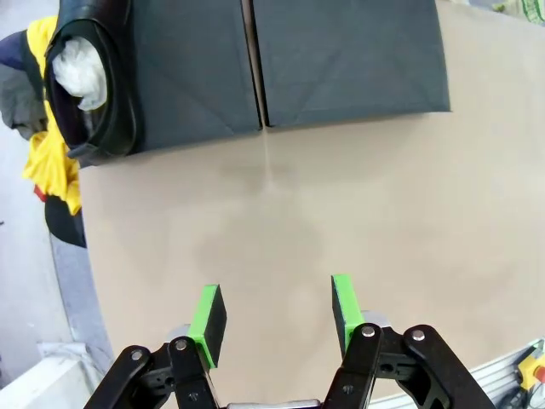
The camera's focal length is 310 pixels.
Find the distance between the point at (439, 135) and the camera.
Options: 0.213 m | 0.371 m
0.371 m

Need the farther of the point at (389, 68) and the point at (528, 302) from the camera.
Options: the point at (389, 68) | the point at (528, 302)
the point at (528, 302)

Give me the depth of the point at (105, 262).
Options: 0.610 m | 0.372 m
0.372 m

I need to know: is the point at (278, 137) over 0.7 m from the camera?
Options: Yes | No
No

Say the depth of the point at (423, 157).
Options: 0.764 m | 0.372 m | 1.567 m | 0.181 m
0.372 m

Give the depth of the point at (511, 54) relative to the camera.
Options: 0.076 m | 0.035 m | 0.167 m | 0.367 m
0.367 m

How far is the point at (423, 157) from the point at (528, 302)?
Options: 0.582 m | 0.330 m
0.330 m

